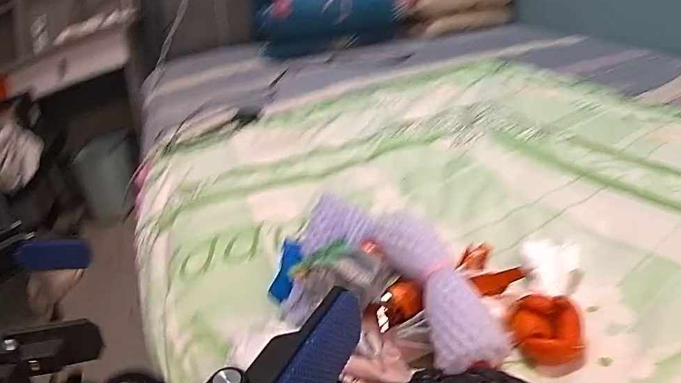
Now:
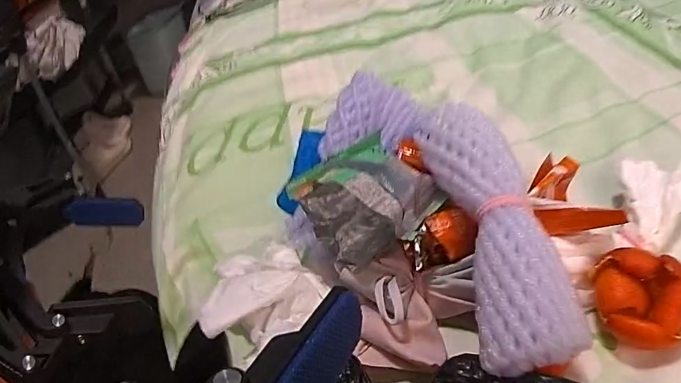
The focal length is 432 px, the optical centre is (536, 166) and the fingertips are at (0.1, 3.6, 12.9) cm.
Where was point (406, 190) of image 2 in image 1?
[373, 269]
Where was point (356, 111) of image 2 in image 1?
[328, 221]
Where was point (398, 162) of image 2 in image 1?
[364, 252]
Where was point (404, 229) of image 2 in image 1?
[373, 296]
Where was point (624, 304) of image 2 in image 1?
[534, 330]
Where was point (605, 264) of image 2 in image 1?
[517, 308]
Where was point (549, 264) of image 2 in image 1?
[474, 298]
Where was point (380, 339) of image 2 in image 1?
[365, 372]
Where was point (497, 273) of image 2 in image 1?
[441, 306]
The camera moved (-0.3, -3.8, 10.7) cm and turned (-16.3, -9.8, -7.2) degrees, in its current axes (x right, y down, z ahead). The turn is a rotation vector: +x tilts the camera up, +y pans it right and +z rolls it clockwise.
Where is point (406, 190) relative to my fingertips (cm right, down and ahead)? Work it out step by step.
In image 1: (373, 269)
Lens distortion: too large to triangulate
Estimated depth ~ 21.0 cm
Right of the camera ~ -6.5 cm
Down from the camera ~ 1.2 cm
From the fingertips = (right, down, depth) - fingertips = (-6.5, 1.2, 21.0) - (0.1, 3.6, 12.9) = (-6.6, -2.4, 8.1) cm
If I closed now, would that point be between the fingertips? no
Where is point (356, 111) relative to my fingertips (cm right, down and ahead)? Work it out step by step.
In image 1: (328, 221)
Lens distortion: too large to triangulate
Estimated depth ~ 26.3 cm
Right of the camera ~ -11.7 cm
Down from the camera ~ -3.6 cm
From the fingertips = (right, down, depth) - fingertips = (-11.7, -3.6, 26.3) - (0.1, 3.6, 12.9) = (-11.8, -7.2, 13.4) cm
If I closed now, would that point be between the fingertips? no
